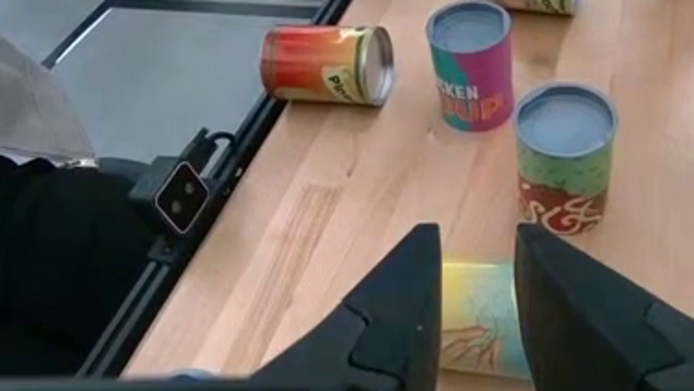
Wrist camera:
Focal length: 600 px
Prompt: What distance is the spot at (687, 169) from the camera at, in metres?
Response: about 0.410 metres

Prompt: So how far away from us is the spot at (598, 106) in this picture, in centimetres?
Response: about 36.2 centimetres

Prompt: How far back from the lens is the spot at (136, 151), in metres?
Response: about 1.923 metres

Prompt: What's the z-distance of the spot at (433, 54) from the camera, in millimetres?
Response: about 444 millimetres

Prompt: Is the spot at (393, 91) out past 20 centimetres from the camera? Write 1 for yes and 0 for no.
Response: 1

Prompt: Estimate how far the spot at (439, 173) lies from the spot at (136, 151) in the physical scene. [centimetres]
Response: about 162.1 centimetres

